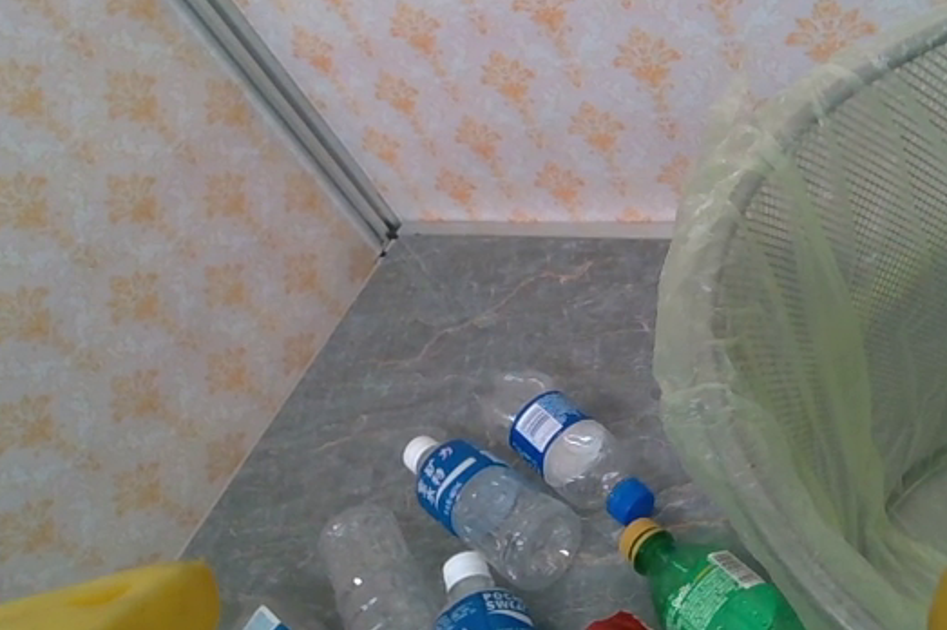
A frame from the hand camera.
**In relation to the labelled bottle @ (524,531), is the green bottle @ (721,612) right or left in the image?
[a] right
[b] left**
[a]

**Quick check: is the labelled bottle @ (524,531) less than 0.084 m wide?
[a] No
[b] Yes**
[b]

